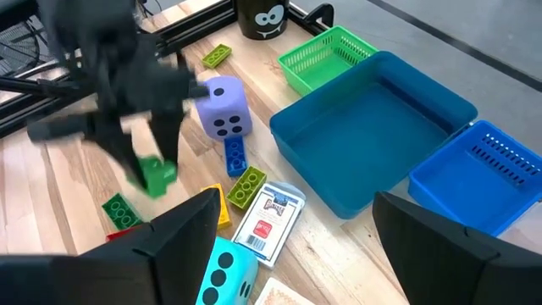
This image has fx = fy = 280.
fingertip-to-studded plastic brick seen at 234,147 lateral offset (cm): left 7.3
the purple die seen at 223,109 offset left or right of the gripper (cm): left 8.5
required lateral move for the green brick seen at 246,189: left
